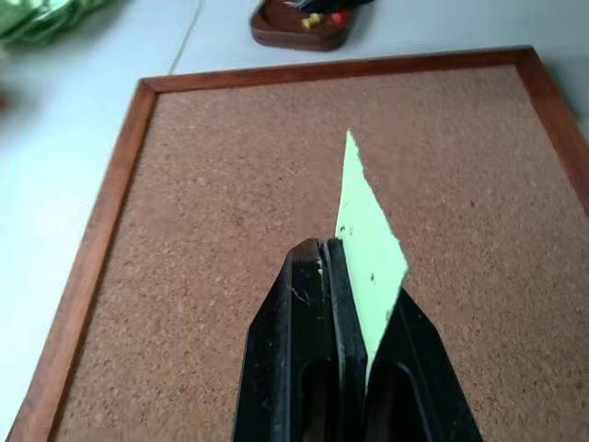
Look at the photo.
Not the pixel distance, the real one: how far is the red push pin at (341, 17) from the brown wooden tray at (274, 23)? Approx. 5.7 centimeters.
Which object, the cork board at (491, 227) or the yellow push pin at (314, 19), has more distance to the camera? The yellow push pin.
